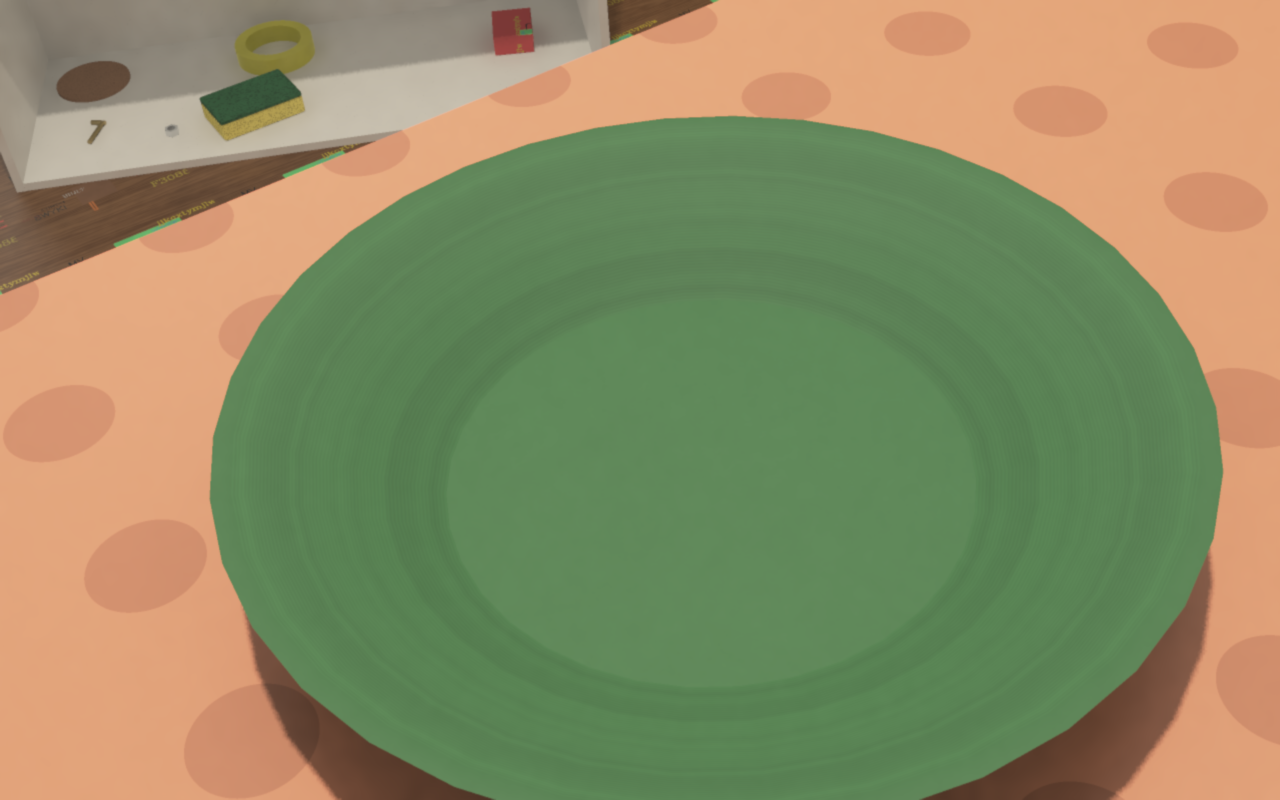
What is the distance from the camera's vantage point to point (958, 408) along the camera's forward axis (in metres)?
0.253

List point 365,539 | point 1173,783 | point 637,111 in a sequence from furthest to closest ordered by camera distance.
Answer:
point 637,111 > point 365,539 > point 1173,783

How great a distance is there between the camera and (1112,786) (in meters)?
0.206

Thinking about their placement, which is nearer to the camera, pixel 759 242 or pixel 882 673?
pixel 882 673

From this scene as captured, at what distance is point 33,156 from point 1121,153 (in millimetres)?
1890

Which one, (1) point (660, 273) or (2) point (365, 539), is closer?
(2) point (365, 539)

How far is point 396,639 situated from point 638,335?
0.081 metres

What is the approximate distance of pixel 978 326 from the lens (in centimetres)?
25.9

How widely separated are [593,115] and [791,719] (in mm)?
165

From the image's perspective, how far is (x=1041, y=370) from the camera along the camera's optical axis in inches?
9.79

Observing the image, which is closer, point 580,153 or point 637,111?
point 580,153

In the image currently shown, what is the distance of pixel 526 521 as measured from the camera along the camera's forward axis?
0.790ft

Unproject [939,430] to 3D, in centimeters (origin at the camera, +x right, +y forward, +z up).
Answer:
(4.9, 25.0, -0.5)

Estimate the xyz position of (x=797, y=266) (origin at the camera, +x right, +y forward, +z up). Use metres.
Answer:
(0.028, 0.277, 0.024)

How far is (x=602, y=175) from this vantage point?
284 millimetres

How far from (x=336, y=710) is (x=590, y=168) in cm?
12.4

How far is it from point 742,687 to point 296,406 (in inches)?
3.32

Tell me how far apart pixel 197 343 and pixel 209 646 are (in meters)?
0.072

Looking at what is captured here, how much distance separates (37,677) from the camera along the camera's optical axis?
22.9 cm

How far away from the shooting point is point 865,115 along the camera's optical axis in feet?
1.064

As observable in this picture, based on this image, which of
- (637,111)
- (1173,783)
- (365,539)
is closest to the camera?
(1173,783)

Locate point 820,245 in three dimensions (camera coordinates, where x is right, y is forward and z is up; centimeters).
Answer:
(3.3, 27.7, 2.8)

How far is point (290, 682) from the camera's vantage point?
0.226 m
